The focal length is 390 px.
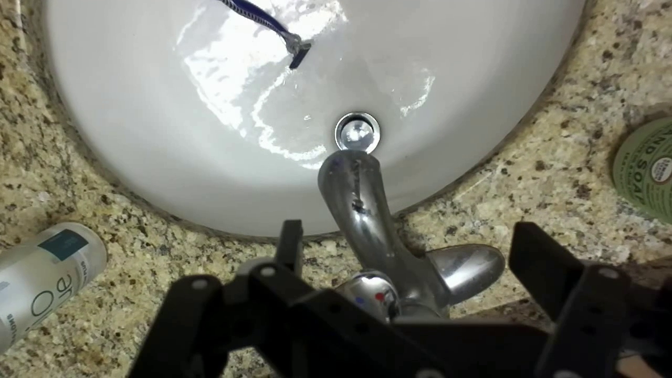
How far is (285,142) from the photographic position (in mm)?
433

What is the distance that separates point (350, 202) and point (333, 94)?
0.721 feet

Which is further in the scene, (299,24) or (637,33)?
(299,24)

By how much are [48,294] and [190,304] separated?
25.4cm

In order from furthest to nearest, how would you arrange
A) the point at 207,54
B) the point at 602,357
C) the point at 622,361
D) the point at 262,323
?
the point at 207,54 → the point at 622,361 → the point at 262,323 → the point at 602,357

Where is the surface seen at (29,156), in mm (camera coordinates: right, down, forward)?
(-258, -29, 324)

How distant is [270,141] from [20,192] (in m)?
0.229

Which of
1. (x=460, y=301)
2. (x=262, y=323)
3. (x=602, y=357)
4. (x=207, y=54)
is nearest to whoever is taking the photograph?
(x=602, y=357)

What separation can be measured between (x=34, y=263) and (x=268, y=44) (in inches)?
10.94

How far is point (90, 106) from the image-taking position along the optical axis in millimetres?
341

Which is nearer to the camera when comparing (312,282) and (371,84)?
(312,282)

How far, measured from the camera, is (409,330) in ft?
0.304

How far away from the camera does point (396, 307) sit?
246 mm

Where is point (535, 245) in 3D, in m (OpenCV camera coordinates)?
(0.073, 0.020, 0.141)

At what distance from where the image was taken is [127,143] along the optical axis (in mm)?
357

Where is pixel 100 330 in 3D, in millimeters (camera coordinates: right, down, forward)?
(-232, 138, 379)

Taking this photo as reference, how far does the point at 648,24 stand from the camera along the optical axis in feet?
0.841

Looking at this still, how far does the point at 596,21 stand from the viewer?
0.852 feet

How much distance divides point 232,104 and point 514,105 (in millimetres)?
273

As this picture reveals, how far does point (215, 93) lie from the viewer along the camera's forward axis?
0.400m

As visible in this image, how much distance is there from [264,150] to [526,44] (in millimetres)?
271

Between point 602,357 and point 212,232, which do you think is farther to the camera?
point 212,232

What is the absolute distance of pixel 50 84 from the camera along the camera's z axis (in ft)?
1.043
